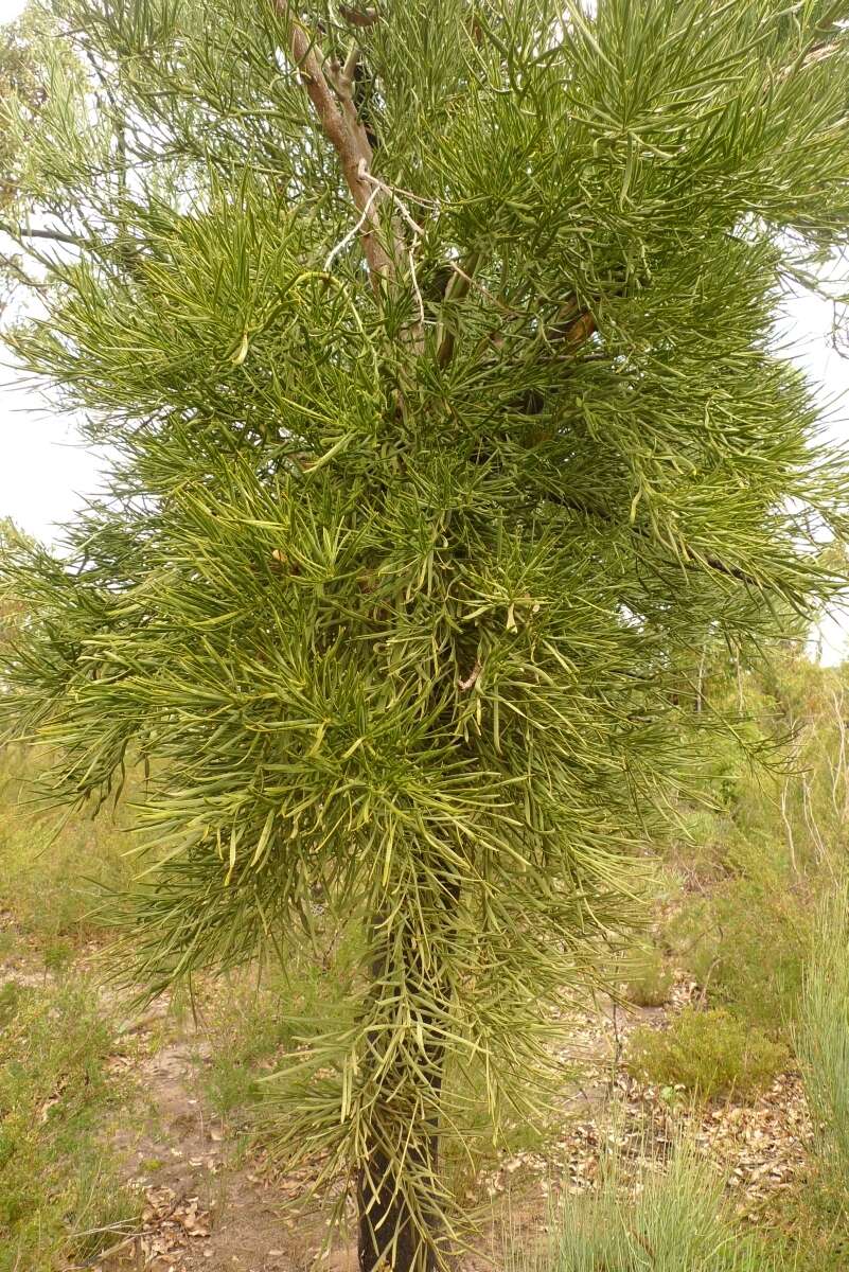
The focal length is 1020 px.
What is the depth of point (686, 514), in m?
1.727
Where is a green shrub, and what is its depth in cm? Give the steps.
Pixel: (740, 947)
Edges: (726, 880), (772, 1032)
Size in the image = √((772 − 726)² + (1032 − 880)²) = 159 px
Actual size ≈ 67.6 cm
Distance from the camera = focal length × actual size ÷ size in the image = 1020 × 67.6 ÷ 159 = 433.7 cm
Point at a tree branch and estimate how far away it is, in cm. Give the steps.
Pixel: (342, 138)
Edges: (283, 0), (390, 275)
Size in the image = √((390 − 283)² + (275 − 0)²) = 295 px
Actual size ≈ 56.3 cm
Distance from the camera = focal length × actual size ÷ size in the image = 1020 × 56.3 ÷ 295 = 194.7 cm
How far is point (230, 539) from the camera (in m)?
1.652
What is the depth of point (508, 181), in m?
1.704
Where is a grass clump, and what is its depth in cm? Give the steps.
Pixel: (707, 1055)
Edges: (628, 1050), (786, 1058)
Size in the image = √((786 − 628)² + (1058 − 1050)²) = 158 px
Actual size ≈ 58.6 cm
Distance from the camera = focal length × actual size ÷ size in the image = 1020 × 58.6 ÷ 158 = 378.3 cm
